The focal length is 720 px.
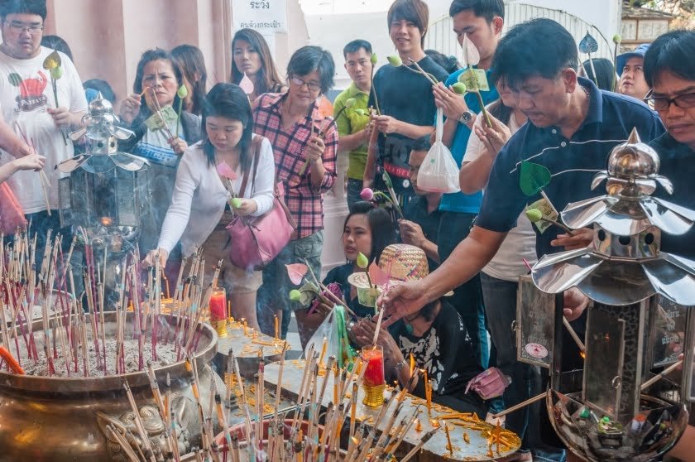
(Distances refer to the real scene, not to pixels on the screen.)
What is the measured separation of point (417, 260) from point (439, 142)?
0.44 metres

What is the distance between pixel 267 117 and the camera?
3.33m

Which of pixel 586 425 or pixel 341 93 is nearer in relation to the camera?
pixel 586 425

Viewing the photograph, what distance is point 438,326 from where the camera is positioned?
245 centimetres

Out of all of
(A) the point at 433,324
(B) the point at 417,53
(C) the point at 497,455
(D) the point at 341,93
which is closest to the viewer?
(C) the point at 497,455

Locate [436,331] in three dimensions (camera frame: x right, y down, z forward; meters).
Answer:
(0.30, 0.34, 2.45)

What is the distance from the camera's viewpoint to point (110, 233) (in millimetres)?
2682

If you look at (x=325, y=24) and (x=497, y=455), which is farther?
(x=325, y=24)

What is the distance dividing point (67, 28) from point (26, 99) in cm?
58

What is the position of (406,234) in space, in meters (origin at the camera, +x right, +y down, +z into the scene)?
(0.24, 0.02, 2.90)

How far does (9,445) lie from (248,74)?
8.28 feet

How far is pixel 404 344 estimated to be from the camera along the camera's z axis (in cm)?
251

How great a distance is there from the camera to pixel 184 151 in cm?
307

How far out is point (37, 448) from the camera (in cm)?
126

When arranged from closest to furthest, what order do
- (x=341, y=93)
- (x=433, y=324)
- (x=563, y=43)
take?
(x=563, y=43)
(x=433, y=324)
(x=341, y=93)

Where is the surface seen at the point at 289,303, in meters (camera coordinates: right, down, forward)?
(-0.27, 0.34, 3.36)

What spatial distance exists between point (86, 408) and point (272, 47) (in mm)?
2736

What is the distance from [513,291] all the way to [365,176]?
1.02 meters

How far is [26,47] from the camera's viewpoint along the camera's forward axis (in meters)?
2.87

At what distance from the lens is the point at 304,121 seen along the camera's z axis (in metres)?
3.30

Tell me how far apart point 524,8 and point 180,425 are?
2253mm

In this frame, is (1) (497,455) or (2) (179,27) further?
(2) (179,27)

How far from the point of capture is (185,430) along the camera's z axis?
4.31 feet
